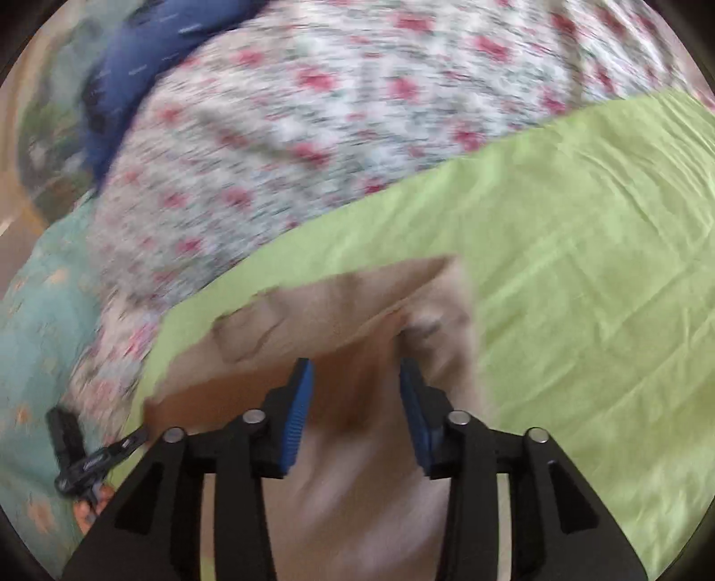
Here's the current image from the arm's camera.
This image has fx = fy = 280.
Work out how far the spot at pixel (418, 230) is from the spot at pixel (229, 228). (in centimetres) 32.1 cm
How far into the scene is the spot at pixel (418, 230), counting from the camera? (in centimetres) 26.8 cm
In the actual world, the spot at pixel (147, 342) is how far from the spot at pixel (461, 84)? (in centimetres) 81.0 cm
